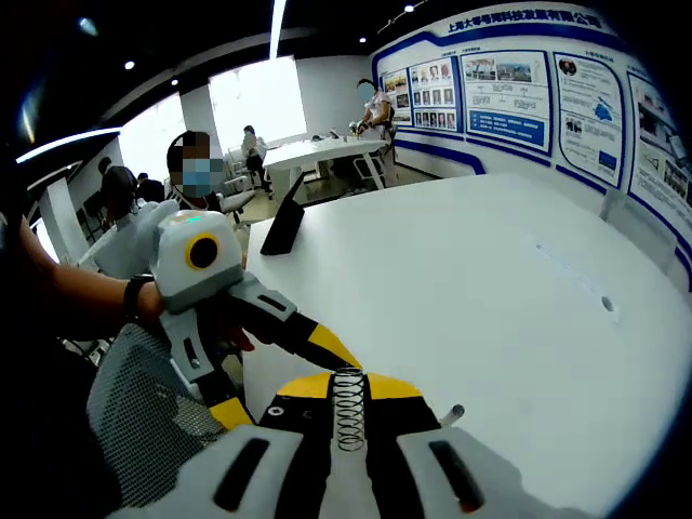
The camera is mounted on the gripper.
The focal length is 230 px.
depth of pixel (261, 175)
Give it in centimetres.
I'd estimate 347.6 centimetres.
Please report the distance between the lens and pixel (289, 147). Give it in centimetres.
275.9 centimetres from the camera.
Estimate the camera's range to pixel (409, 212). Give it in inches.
About 21.8 inches from the camera.
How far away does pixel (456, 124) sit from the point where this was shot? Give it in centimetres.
I'd estimate 223.4 centimetres.
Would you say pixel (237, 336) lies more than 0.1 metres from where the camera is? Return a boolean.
True
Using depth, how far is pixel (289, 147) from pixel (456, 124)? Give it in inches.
My estimate is 88.5 inches.
